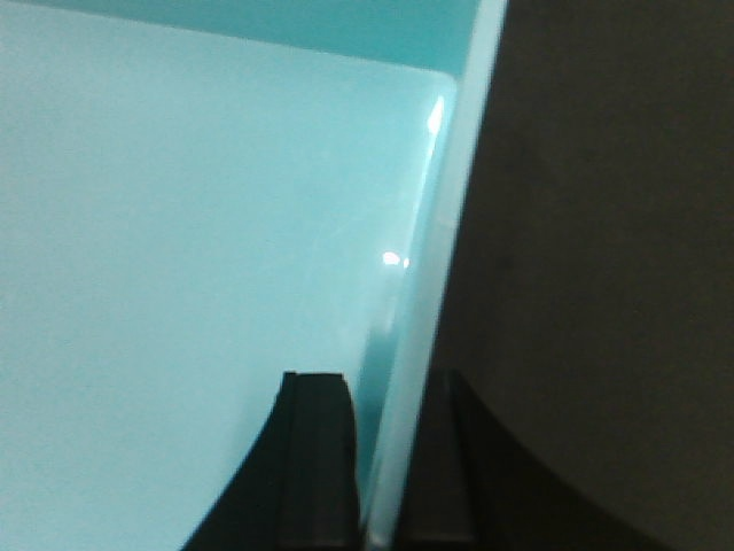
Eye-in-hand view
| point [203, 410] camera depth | 7.7 in |
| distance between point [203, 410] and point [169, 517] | 1.4 in |
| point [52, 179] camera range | 8.0 in |
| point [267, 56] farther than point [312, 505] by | 5.1 in |
